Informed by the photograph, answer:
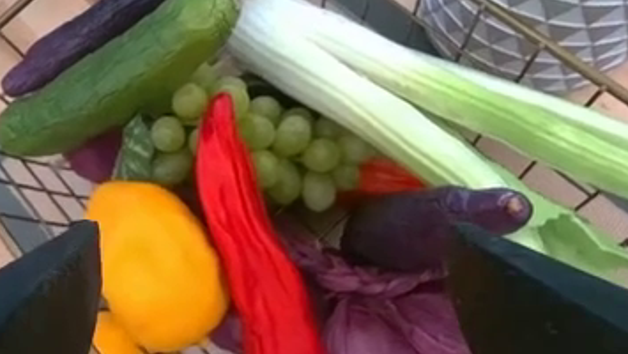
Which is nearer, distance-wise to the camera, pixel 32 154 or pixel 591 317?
pixel 591 317

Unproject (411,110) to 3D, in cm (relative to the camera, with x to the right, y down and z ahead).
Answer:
(4.0, -2.8, 24.9)

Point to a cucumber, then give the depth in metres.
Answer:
(122, 68), 0.256 metres

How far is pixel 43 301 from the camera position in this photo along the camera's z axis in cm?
7.3

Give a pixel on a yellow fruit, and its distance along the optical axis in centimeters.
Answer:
(154, 262), 22.8 centimeters

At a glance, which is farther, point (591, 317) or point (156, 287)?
point (156, 287)

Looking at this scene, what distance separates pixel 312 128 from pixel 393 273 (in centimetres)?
8.2

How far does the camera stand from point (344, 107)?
264mm

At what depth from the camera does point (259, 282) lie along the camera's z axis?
0.240m

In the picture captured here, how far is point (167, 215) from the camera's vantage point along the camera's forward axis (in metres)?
0.236

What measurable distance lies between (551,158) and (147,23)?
0.172 meters

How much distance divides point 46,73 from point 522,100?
227mm

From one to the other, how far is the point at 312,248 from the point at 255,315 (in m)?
0.059

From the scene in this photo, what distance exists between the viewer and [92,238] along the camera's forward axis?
0.095 meters

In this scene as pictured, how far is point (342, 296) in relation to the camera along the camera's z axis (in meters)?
0.276

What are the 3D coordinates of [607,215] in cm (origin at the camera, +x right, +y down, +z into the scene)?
(15.9, 2.0, 34.5)

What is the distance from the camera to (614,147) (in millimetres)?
213

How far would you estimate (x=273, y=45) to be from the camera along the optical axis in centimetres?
29.2

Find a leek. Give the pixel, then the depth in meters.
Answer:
[471,124], 0.239 meters

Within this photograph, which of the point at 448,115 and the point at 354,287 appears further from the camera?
the point at 354,287

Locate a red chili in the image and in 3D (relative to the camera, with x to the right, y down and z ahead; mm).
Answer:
(246, 243), at (-29, 28, 244)
